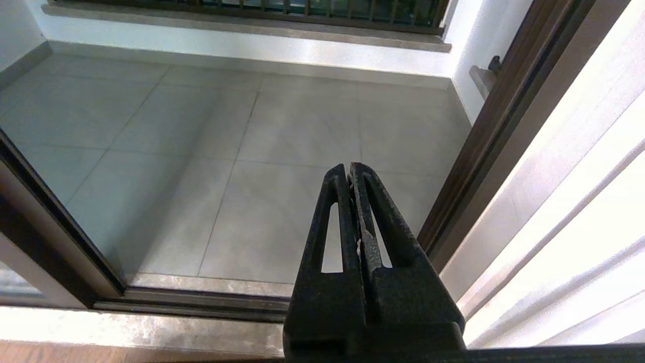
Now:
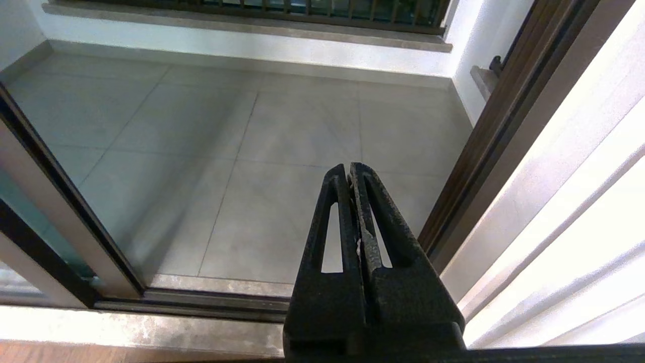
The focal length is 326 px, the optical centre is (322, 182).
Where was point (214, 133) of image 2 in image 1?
[213, 134]
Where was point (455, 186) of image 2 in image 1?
[454, 185]
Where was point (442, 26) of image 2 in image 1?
[441, 26]
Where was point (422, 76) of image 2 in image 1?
[421, 76]
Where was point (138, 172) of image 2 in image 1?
[138, 172]
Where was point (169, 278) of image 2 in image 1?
[169, 278]
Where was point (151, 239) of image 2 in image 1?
[151, 240]
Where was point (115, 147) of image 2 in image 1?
[115, 148]
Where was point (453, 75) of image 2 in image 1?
[452, 75]
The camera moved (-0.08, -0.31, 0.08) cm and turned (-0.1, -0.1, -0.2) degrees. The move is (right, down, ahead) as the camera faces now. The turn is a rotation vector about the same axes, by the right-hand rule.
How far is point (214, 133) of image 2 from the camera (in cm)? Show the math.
Same point in image 1: (213, 134)
Lens distortion: small
Without the rotation = (213, 134) rotated by (0.1, 0.1, 0.2) degrees = (214, 133)
Disparity in x = 214 - 214 = 0 px, too small to triangulate
Depth by eye: about 161.8 cm
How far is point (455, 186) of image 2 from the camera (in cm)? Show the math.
Same point in image 1: (454, 185)
Lens distortion: small
Without the rotation = (454, 185) rotated by (0.1, 0.1, 0.2) degrees = (455, 185)
Disparity in y = 185 - 186 = -1 px, too small to triangulate
Depth by eye: about 64.6 cm
